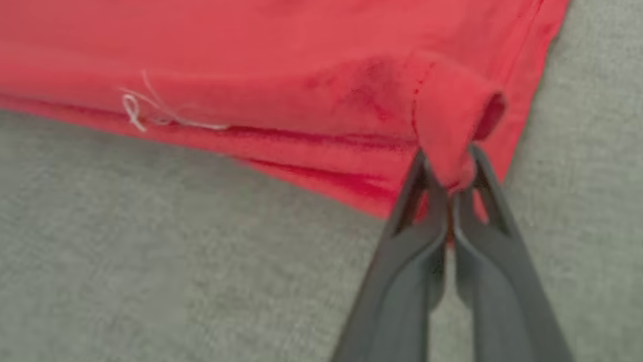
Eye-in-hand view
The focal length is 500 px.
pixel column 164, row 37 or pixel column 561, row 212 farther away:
pixel column 164, row 37
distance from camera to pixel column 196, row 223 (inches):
8.0
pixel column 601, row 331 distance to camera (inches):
5.8
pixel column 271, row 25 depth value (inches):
10.3
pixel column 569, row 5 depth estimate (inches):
9.1
